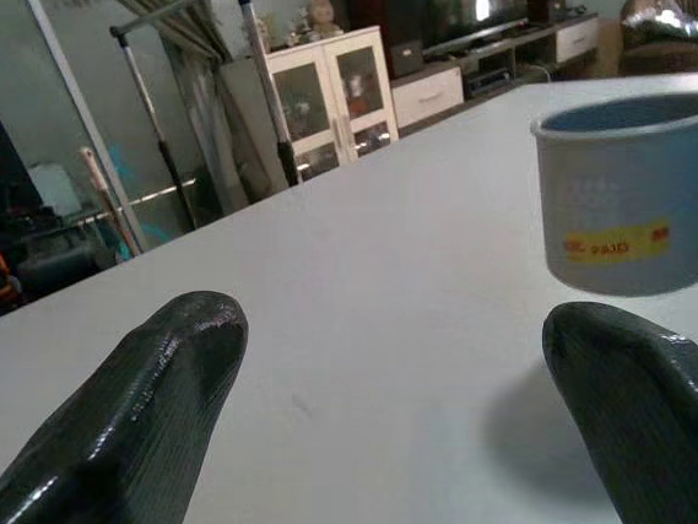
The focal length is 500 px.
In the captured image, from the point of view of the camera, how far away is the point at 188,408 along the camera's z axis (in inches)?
3.00

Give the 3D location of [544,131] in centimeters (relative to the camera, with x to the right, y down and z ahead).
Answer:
(9.4, -6.3, 23.9)

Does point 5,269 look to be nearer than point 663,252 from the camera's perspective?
No

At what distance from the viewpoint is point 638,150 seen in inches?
8.19

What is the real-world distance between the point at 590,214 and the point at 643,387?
17.9 cm

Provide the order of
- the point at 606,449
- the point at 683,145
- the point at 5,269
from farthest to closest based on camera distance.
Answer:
the point at 5,269 → the point at 683,145 → the point at 606,449

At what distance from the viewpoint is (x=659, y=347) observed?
0.071m

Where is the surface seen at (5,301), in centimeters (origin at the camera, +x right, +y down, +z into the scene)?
(-46.9, 5.4, 68.2)

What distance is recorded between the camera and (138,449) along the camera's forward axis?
2.42 inches

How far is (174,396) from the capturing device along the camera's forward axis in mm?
71

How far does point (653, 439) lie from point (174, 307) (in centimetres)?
7.6

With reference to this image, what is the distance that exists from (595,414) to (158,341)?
73mm

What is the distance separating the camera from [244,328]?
99mm

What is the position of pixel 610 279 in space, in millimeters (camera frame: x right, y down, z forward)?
(126, 8, 238)

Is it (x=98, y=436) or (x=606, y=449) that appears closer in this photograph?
(x=98, y=436)

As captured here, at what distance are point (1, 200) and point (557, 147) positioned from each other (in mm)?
1039

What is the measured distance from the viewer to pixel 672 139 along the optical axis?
0.671 ft

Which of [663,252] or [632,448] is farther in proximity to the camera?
[663,252]

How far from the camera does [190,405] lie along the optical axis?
0.253ft

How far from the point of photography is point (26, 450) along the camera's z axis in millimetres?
59

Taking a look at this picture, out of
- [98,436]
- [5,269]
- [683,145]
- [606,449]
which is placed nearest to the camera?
[98,436]

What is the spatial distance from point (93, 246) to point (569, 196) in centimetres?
67.8
